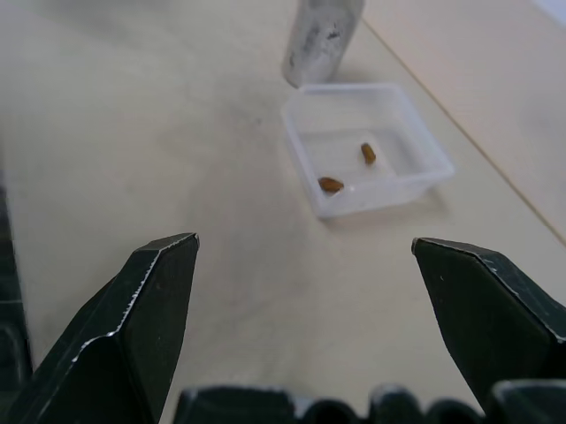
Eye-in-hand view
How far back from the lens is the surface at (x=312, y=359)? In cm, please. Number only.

20.7

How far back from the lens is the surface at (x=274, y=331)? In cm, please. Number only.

21.2

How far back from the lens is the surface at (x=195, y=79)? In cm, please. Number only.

31.8

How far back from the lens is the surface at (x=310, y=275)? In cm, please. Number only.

23.7

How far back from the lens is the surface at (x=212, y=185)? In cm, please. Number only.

26.1

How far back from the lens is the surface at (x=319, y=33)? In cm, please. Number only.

29.3

